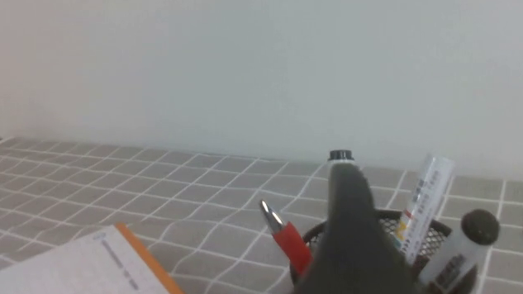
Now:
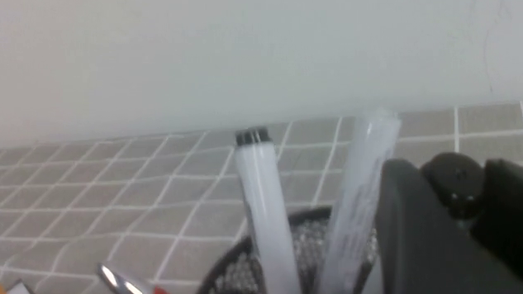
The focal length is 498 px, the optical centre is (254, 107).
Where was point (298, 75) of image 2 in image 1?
[374, 129]
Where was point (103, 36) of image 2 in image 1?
[222, 70]
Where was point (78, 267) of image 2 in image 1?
[182, 240]
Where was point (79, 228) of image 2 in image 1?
[182, 213]
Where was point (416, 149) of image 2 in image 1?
[464, 205]
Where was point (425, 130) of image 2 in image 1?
[475, 193]
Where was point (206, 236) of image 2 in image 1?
hidden
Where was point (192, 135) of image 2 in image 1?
[276, 162]
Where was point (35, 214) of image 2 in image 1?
[145, 197]
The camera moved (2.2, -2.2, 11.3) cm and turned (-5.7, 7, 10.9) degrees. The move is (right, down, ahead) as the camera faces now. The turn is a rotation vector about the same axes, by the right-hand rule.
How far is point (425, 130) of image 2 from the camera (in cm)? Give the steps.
In image 1: (475, 193)
Lens distortion: small
Without the rotation = (475, 193) rotated by (5.7, -7, -10.9) degrees = (411, 105)
Shift in y = 105 - 130 = -25 px
Pixels from centre = 105 - 107 = -2 px
Depth = (focal length * move down - pixels from centre * move ahead) / shift = (498 * (-2.2) - (-2) * 11.3) / (-25) = (-1095.6 - (-22.6)) / (-25) = -1073 / (-25) = 42.9 cm
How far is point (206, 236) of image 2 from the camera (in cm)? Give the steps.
In image 1: hidden, so can't triangulate
Depth: about 37.0 cm
